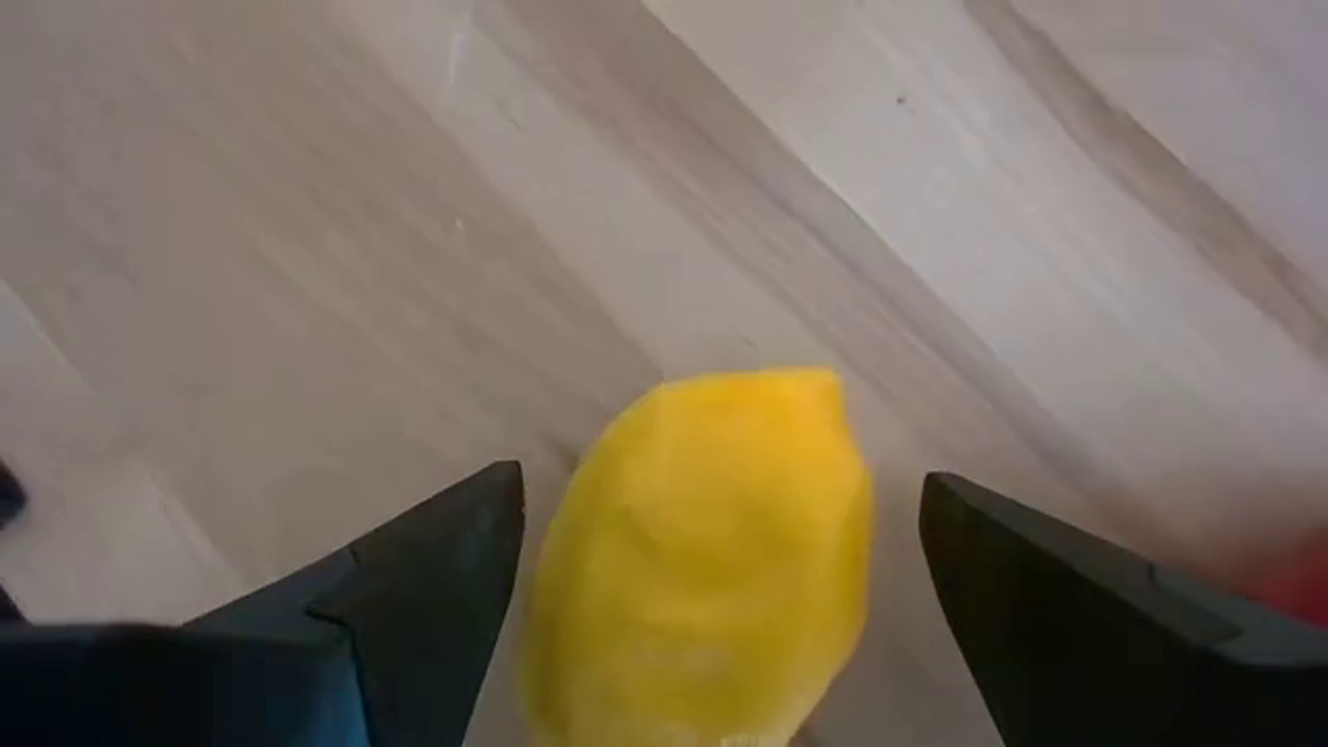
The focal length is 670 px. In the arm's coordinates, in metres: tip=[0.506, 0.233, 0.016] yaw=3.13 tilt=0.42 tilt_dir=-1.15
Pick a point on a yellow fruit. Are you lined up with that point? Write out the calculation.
Yellow fruit: pixel (696, 550)
Where the gripper would land: (731, 489)
Offset right in the picture ~ -0.002 m
Offset up in the picture ~ -0.004 m
Picture right, in the arm's axes = (cos(yaw), sin(yaw)) = (cos(3.13), sin(3.13)) = (-1.000, 0.012)
Picture up, in the arm's axes = (-sin(yaw), cos(yaw)) = (-0.012, -1.000)
Move = offset right * picture right + offset up * picture up = -0.002 * (-1.000, 0.012) + (-0.004) * (-0.012, -1.000) = (0.002, 0.004) m
Target = tip + move = (0.506, 0.233) + (0.002, 0.004) = (0.508, 0.237) m
Length of the move = sqrt(0.002**2 + 0.004**2) = 0.004 m
Lined up (within 0.02 m)? 0.004 < 0.02, so yes
